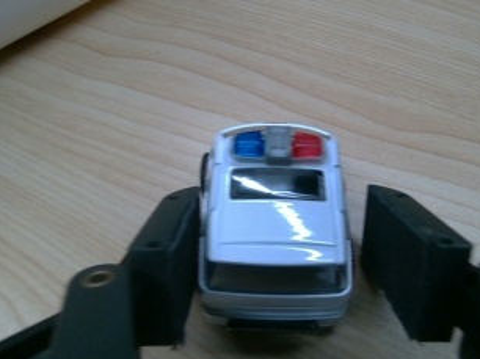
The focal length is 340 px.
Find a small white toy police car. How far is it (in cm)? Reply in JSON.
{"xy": [275, 276], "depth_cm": 7.5}
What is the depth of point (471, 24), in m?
0.17
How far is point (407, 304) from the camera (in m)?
0.07
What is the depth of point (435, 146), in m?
0.13
